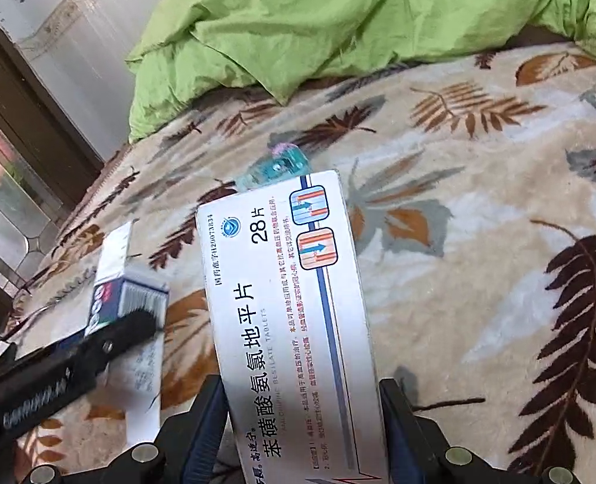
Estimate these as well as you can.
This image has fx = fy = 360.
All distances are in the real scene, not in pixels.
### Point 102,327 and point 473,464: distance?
About 181 mm.

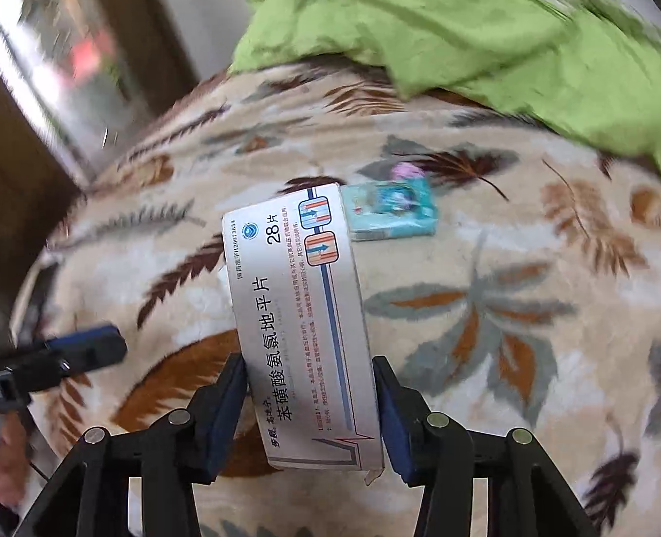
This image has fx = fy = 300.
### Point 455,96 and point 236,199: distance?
About 366 mm.

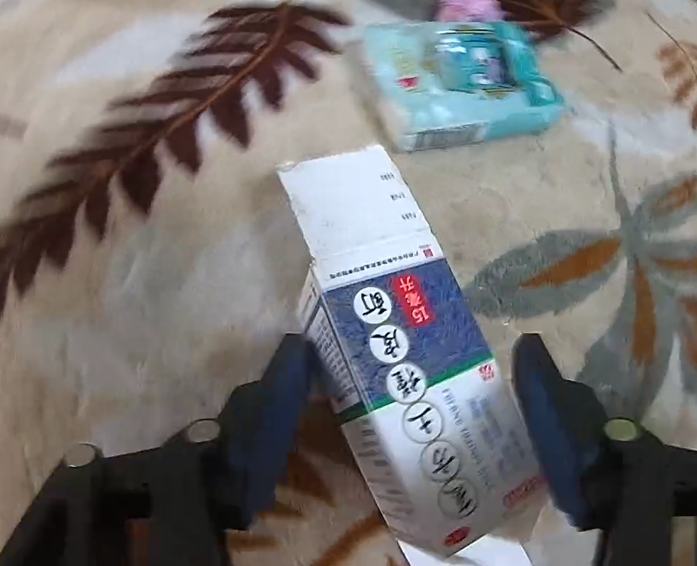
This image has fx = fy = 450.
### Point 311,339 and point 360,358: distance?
About 23 mm.

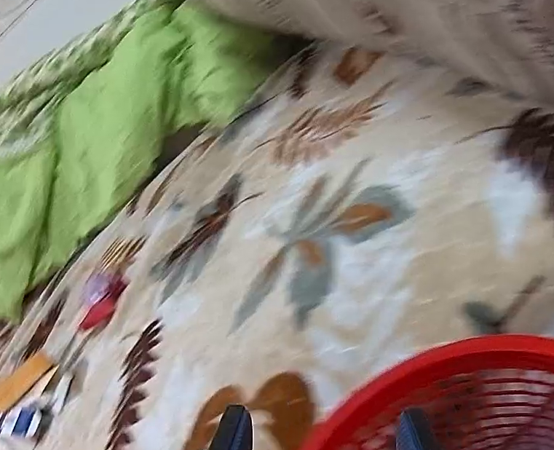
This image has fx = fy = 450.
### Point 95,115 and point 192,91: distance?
About 189 mm.

